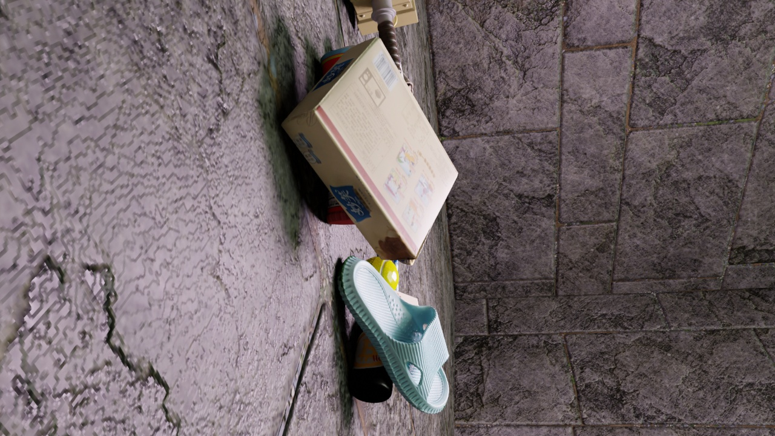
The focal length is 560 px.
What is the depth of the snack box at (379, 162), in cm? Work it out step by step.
Edge pixels: (320, 79), (431, 229)
Physical span ≈ 21.4 cm
Span in the image = √((431 - 320)² + (229 - 79)²) = 187 px
Depth = focal length · physical span / span in the image = 560 · 21.4 / 187 = 64.1 cm
